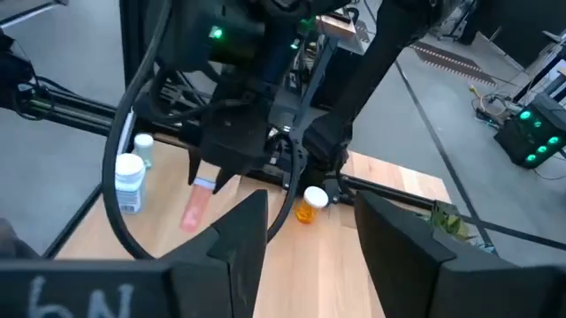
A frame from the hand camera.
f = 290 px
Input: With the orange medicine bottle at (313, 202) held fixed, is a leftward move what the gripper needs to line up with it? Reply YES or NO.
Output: NO.
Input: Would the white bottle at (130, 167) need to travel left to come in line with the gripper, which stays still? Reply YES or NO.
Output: NO.
